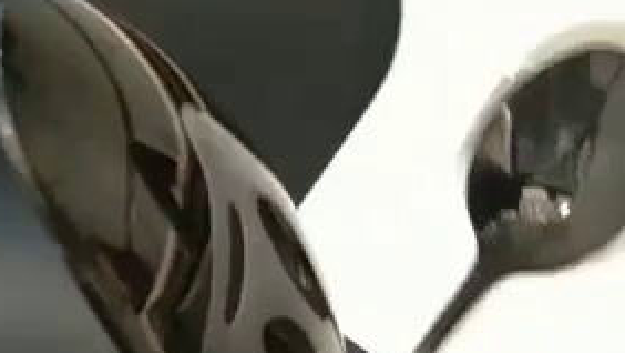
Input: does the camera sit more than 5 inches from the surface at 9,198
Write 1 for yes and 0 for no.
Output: 1
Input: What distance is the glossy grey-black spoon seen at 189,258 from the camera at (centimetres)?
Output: Approx. 6 centimetres
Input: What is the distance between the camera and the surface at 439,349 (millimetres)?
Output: Approx. 189 millimetres
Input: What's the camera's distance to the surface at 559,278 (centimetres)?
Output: Approx. 18 centimetres
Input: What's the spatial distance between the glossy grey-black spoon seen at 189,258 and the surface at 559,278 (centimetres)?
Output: Approx. 13 centimetres
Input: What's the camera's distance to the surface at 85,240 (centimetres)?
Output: Approx. 6 centimetres
